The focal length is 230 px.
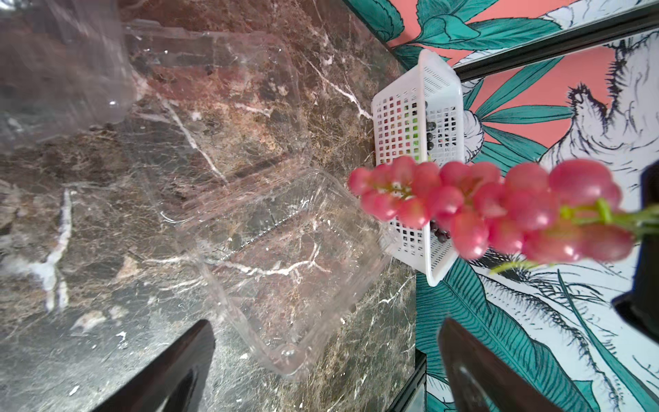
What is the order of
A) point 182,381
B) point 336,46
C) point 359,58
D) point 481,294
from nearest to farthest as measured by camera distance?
point 182,381 < point 336,46 < point 359,58 < point 481,294

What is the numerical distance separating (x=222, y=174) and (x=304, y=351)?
9.37 inches

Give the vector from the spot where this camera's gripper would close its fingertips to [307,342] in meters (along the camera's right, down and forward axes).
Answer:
(-0.022, 0.128, 0.213)

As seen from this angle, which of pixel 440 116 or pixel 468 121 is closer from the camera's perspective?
pixel 440 116

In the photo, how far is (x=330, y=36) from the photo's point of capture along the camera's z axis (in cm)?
33.7

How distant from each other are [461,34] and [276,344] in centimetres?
63.9

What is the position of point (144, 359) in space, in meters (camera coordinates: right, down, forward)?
(-0.138, 0.115, 0.177)

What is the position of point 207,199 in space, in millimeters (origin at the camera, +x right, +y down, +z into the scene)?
(-106, 0, 212)

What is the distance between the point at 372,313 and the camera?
0.436m

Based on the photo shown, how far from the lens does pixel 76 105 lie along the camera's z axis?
15.0cm

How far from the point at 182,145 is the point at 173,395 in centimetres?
17.2

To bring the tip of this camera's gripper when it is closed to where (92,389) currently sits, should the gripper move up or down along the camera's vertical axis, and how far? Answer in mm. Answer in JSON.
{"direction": "down", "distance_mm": 70}

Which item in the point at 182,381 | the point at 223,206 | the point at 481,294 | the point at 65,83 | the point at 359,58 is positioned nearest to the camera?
the point at 182,381

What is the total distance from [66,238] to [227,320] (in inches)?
5.38

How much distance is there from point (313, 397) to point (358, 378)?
118 millimetres

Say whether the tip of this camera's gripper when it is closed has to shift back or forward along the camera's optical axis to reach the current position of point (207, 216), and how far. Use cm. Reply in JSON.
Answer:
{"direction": "forward", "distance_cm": 11.6}

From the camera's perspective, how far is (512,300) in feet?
1.751

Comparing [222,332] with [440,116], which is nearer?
[222,332]

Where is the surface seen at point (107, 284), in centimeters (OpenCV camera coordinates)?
(-15.1, 5.6, 16.2)

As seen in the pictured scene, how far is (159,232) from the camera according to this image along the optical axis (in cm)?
18.4

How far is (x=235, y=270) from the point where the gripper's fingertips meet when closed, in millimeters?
164

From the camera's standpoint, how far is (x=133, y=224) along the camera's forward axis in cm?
17.2

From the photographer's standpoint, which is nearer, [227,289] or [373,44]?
[227,289]

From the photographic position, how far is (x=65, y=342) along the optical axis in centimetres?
14.7

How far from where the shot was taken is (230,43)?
22.6cm

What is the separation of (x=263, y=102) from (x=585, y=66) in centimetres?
65.2

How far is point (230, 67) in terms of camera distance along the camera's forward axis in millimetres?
226
